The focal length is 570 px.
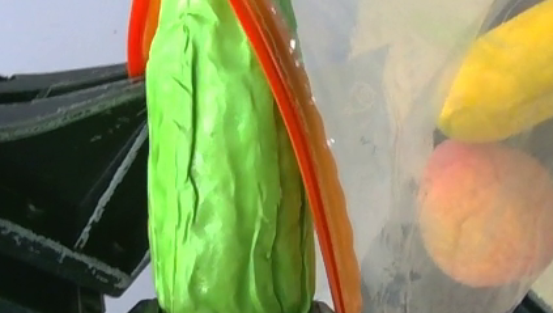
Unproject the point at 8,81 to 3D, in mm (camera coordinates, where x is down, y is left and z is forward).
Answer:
(-23, 83, 170)

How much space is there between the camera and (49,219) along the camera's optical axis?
0.162 metres

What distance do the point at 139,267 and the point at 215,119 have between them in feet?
0.238

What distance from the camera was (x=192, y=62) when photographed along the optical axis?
0.125 metres

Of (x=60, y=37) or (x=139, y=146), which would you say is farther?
(x=60, y=37)

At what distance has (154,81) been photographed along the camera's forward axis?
0.423 ft

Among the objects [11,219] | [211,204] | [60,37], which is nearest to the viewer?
[211,204]

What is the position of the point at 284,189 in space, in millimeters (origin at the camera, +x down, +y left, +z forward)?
(7, -2, 127)

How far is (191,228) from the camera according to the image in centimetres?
12.3

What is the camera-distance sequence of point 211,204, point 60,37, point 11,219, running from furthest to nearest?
point 60,37
point 11,219
point 211,204

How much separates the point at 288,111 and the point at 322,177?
0.054 feet

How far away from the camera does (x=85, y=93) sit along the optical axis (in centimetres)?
16.2

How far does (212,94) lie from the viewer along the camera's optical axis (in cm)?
12.5

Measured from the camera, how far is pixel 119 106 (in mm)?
161

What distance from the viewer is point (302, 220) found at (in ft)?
0.426

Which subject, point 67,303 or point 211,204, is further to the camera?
point 67,303

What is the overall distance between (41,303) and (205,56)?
9.0 centimetres

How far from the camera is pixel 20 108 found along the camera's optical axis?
0.512 feet

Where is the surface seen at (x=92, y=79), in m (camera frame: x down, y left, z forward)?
(-0.023, 0.056, 0.169)

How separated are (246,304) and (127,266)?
0.064 metres

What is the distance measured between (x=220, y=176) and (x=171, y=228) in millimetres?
16

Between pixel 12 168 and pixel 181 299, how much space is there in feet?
0.221
